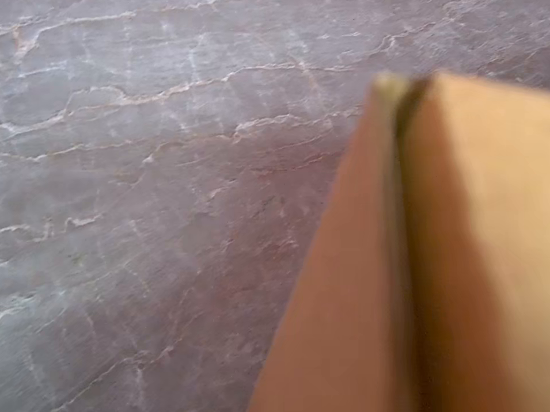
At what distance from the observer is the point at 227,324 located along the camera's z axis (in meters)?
0.159

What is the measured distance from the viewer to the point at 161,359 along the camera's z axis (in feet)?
0.484

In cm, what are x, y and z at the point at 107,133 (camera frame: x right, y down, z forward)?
(-8.8, -3.5, 19.9)

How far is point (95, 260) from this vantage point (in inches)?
6.45

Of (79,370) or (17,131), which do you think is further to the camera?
(17,131)

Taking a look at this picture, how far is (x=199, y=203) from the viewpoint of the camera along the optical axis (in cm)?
18.6

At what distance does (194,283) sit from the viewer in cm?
16.5

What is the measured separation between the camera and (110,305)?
0.510 ft

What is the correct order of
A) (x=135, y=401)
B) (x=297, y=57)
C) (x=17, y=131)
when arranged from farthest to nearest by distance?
(x=297, y=57)
(x=17, y=131)
(x=135, y=401)

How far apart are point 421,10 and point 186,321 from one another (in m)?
0.262

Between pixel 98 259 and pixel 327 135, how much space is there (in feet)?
0.436

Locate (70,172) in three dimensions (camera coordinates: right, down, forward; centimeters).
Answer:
(-10.1, -1.5, 18.4)

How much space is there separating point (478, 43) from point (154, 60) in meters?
0.217

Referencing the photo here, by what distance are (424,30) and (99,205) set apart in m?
0.240

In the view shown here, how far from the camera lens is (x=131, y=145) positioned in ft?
0.650

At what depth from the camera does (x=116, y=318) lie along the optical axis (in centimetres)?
15.3

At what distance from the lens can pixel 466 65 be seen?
0.268m

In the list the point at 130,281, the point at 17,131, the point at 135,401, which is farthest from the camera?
the point at 17,131

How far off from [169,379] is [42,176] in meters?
0.111

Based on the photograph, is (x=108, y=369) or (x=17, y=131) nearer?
(x=108, y=369)

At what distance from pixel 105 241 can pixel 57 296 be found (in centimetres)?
2.9

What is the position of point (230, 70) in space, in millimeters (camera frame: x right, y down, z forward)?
(-28, -76, 236)

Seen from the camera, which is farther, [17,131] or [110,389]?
[17,131]
